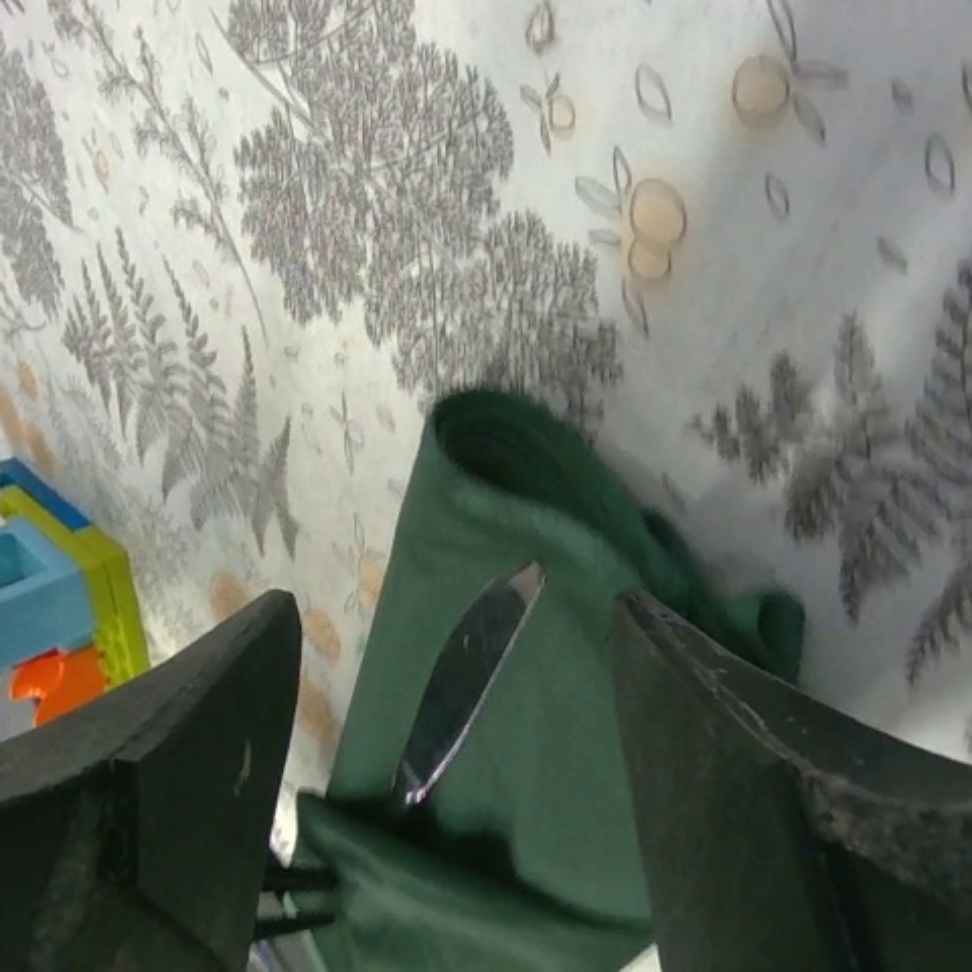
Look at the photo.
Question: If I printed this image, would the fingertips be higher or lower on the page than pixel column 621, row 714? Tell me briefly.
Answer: In the image, the fingertips appear higher than pixel column 621, row 714.

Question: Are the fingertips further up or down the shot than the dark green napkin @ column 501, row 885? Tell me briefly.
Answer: In the shot, the fingertips appear further up.

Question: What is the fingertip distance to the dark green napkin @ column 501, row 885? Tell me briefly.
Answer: My estimate: 10.7 cm.

